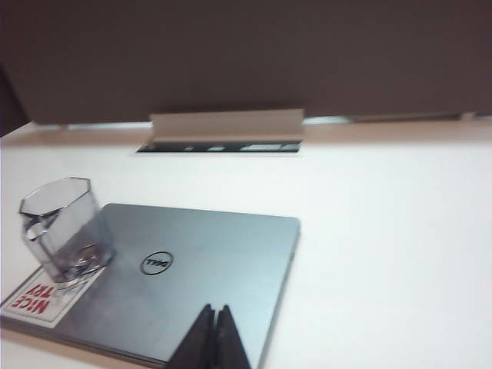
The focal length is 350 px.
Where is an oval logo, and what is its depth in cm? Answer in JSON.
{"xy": [155, 264], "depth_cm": 43.9}
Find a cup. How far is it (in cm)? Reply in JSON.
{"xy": [65, 229], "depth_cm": 39.0}
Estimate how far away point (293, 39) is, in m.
0.684
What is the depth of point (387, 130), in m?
0.720
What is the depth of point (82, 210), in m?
0.403
